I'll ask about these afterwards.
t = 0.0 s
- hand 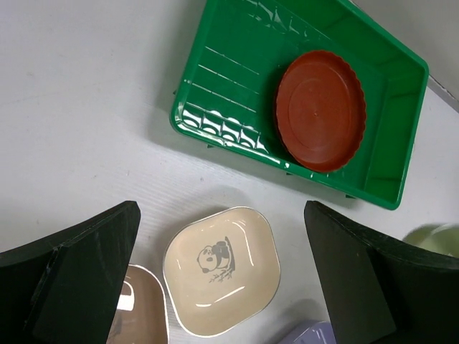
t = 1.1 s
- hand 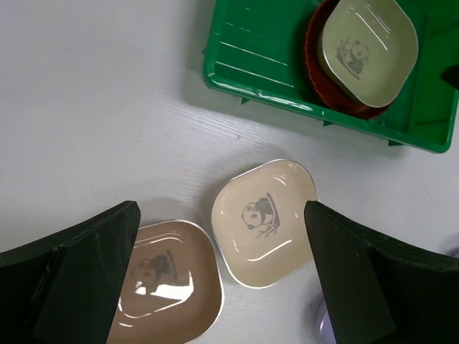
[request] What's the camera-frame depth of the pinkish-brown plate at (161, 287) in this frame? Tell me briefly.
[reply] Around 13.1 inches.
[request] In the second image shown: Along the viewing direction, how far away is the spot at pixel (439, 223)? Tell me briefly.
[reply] Roughly 19.1 inches from the viewpoint.
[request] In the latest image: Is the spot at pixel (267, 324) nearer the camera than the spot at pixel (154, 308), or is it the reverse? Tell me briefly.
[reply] The spot at pixel (154, 308) is in front.
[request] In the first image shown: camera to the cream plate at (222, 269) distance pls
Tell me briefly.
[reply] It's roughly 14.6 inches from the lens.
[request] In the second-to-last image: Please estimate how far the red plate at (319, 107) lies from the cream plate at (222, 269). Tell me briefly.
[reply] About 10.7 inches apart.
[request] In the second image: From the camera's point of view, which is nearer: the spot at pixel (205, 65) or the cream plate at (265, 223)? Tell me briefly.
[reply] The spot at pixel (205, 65).
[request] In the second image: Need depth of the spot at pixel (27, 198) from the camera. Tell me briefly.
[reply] Looks like 11.2 inches.
